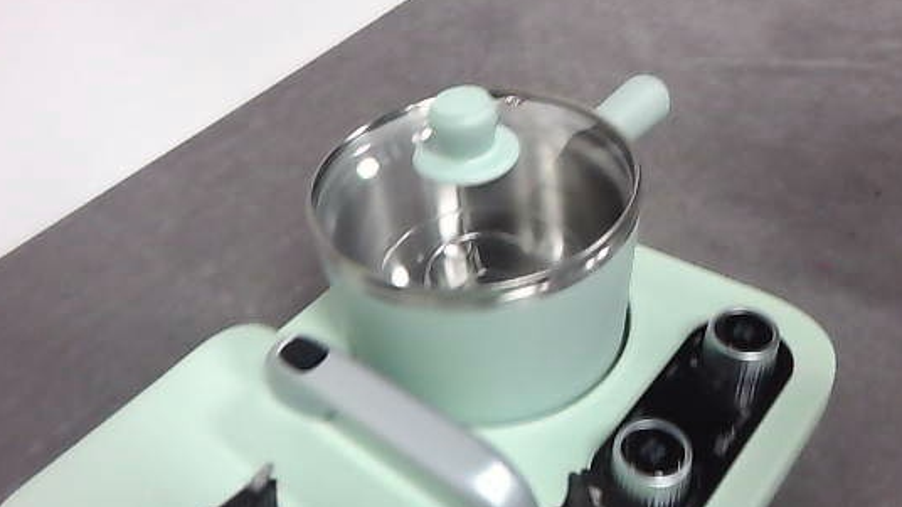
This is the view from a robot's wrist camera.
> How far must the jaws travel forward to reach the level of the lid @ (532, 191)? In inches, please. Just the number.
10.6
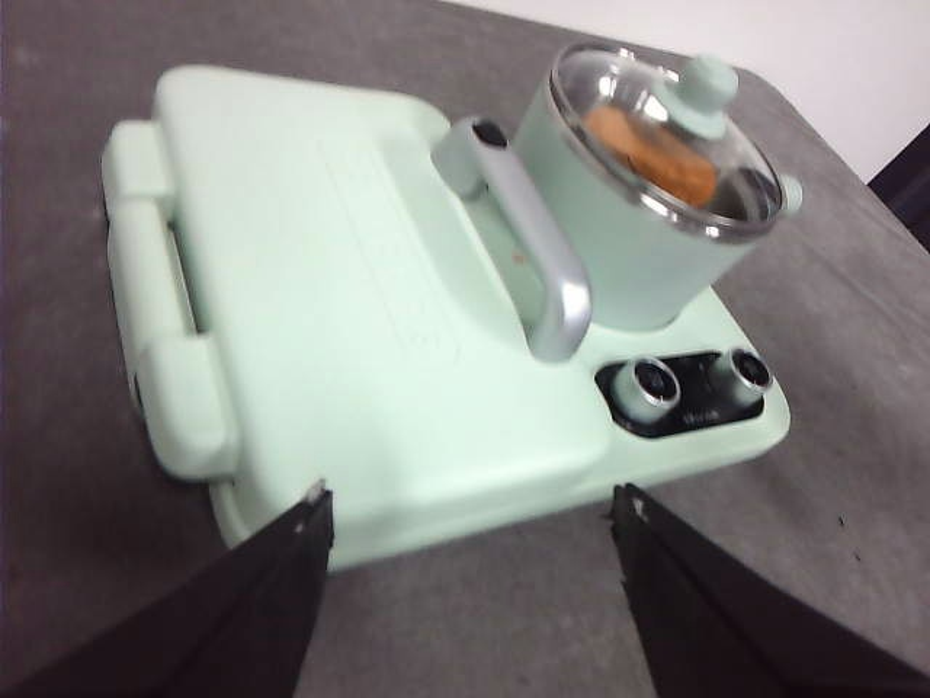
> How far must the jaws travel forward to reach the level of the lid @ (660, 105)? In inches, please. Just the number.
11.1
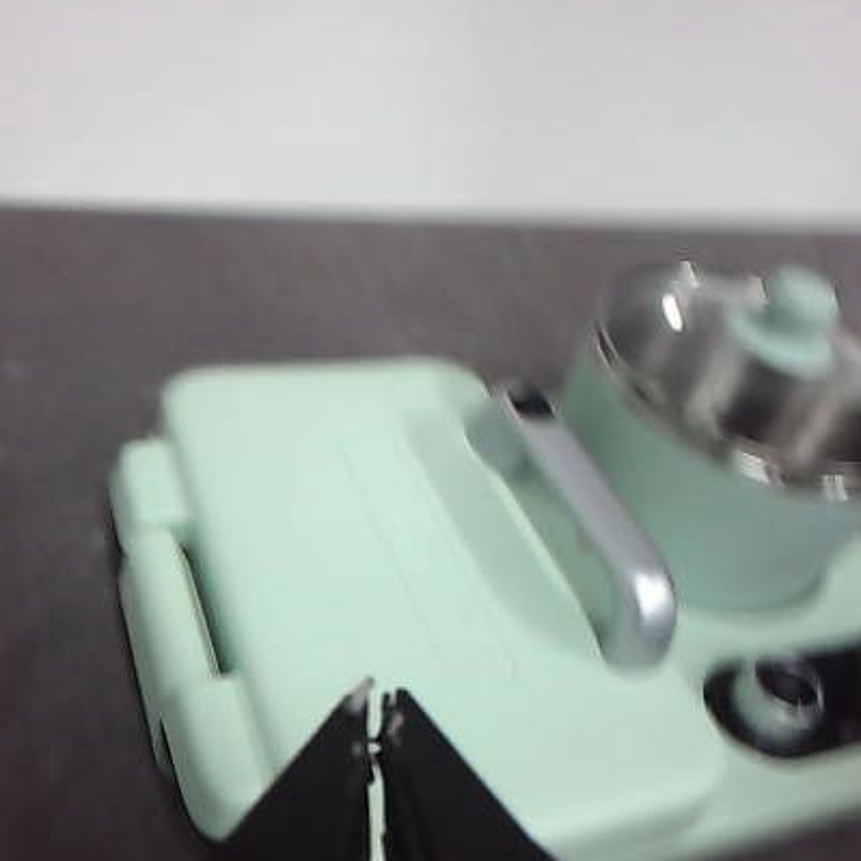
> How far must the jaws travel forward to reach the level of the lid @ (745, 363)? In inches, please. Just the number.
12.8
